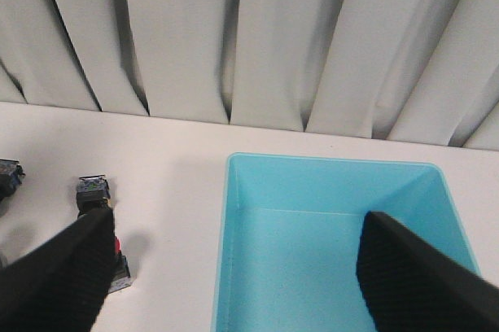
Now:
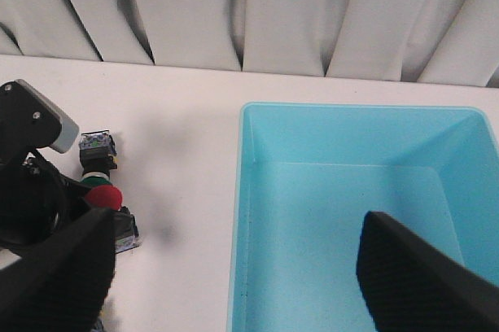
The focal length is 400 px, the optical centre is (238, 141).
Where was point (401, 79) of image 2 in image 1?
[372, 136]
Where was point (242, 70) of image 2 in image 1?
[229, 123]
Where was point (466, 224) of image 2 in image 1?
hidden
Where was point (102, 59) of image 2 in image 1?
[101, 110]
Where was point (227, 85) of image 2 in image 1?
[215, 136]
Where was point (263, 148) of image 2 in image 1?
[246, 195]
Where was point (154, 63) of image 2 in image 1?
[149, 115]
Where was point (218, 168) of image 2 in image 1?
[205, 212]
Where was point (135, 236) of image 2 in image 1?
[127, 277]
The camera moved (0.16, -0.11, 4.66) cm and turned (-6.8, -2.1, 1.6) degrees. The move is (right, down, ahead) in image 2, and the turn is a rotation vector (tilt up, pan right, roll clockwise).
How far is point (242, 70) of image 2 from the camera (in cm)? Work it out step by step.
In image 1: (229, 123)
Lens distortion: small
Corrected for the turn = (229, 123) rotated by (6.8, 2.1, -1.6) degrees = (242, 75)
Shift in y = 75 − 70 = 5 px, too small to triangulate
Estimated depth ≈ 56.5 cm
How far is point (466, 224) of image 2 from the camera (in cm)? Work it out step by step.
In image 1: hidden, so can't triangulate
Estimated depth ≈ 40.3 cm
